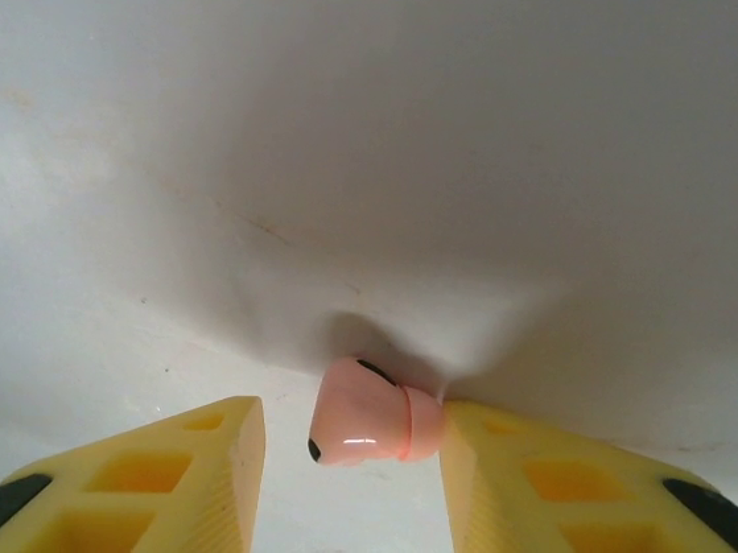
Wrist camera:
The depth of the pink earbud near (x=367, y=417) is 8.4 centimeters.
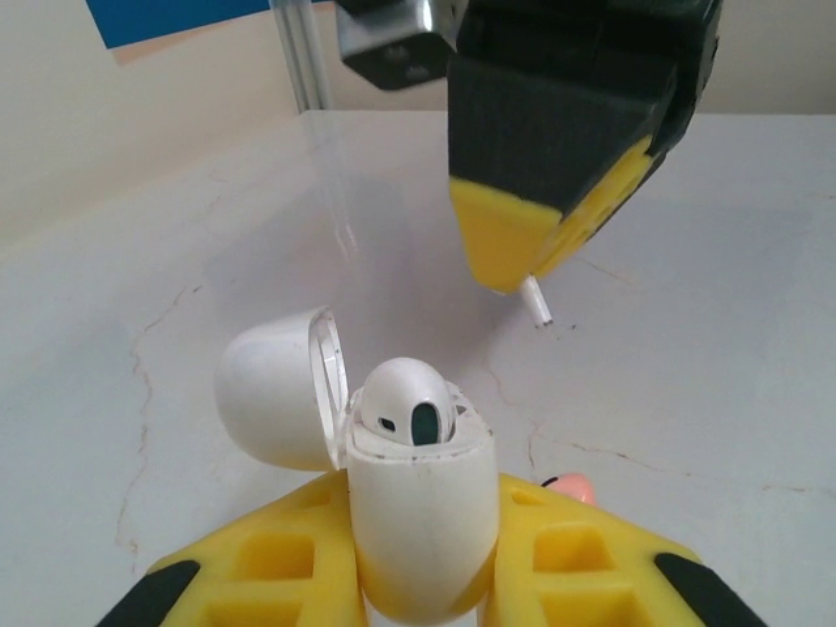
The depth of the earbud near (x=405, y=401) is 6.7 centimeters.
